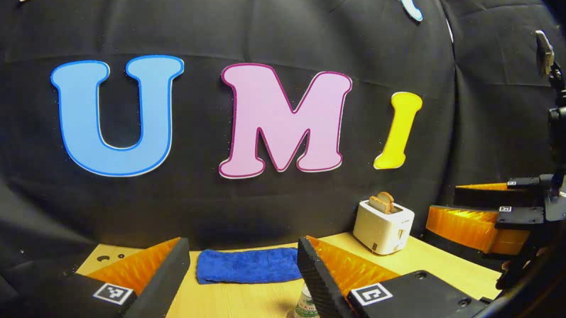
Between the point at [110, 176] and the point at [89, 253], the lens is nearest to the point at [110, 176].
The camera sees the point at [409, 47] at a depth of 60cm.
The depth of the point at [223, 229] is 61cm.
